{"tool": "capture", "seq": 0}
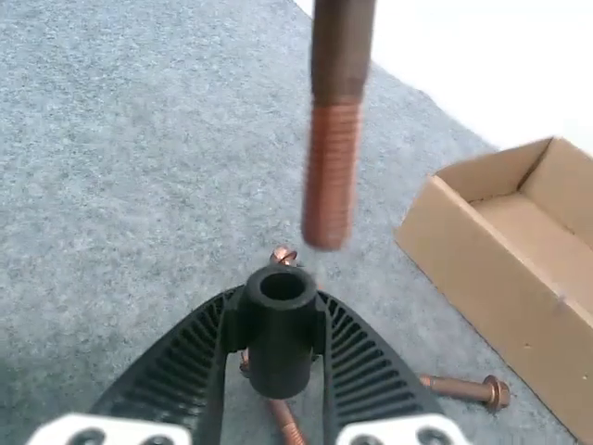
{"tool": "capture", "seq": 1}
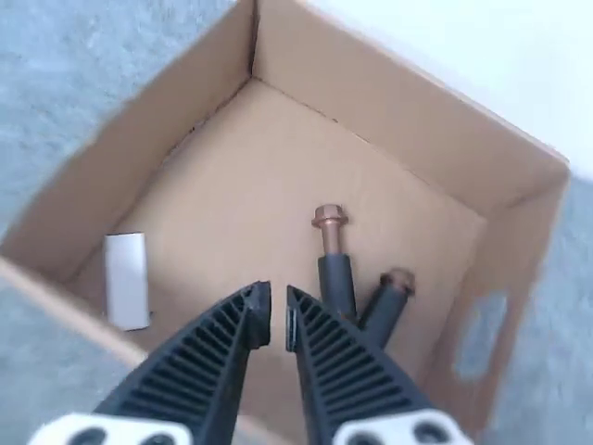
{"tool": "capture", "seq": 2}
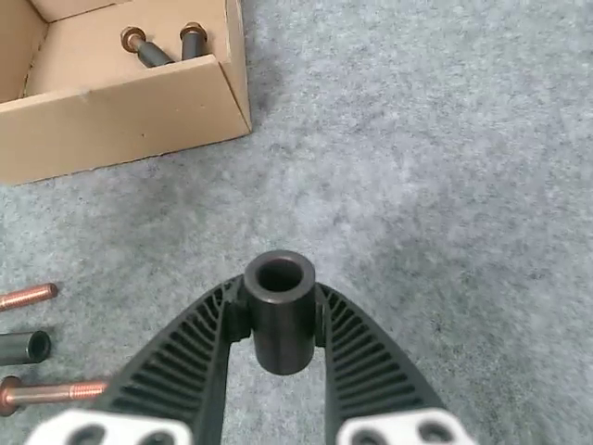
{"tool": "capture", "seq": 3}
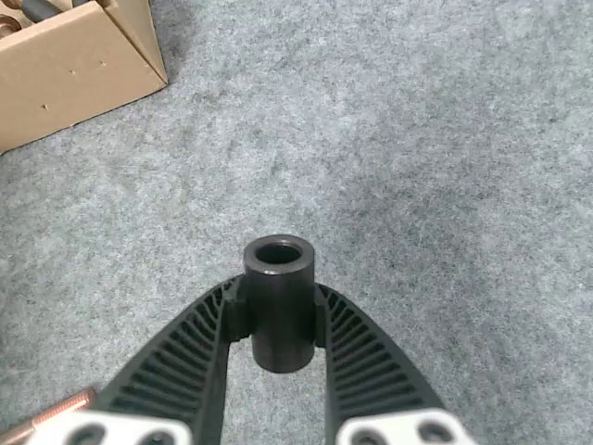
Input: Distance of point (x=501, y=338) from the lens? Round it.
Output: 19 cm
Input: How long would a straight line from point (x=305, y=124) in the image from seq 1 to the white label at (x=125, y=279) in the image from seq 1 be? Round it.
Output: 14 cm
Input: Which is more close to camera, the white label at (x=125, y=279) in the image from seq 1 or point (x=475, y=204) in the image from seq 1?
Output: the white label at (x=125, y=279) in the image from seq 1
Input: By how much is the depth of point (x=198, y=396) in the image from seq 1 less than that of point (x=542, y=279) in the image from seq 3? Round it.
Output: 11 cm
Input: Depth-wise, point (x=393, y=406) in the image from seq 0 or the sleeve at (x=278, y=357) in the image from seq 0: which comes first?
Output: point (x=393, y=406) in the image from seq 0
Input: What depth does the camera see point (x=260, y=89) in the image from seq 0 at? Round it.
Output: 45 cm
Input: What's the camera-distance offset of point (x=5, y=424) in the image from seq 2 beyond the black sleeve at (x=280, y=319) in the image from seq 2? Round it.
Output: 11 cm
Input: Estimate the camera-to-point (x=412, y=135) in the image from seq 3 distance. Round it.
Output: 23 cm
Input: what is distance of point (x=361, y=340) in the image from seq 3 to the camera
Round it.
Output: 10 cm
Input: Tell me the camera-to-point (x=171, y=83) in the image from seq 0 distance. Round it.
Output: 42 cm
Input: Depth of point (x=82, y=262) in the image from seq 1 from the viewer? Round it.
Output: 21 cm
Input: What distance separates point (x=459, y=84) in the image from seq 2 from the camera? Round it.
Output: 28 cm
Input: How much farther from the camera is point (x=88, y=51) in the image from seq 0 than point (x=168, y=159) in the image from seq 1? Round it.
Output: 19 cm
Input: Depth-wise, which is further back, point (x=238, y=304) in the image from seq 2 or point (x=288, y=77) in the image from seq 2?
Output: point (x=288, y=77) in the image from seq 2
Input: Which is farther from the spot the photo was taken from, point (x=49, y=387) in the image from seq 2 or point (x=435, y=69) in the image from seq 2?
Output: point (x=435, y=69) in the image from seq 2
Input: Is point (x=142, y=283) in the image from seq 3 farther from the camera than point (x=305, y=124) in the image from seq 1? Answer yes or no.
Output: no
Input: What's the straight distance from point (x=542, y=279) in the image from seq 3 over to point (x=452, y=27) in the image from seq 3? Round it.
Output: 15 cm
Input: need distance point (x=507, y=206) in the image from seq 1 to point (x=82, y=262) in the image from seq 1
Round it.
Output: 24 cm
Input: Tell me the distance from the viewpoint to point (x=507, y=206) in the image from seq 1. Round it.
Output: 25 cm
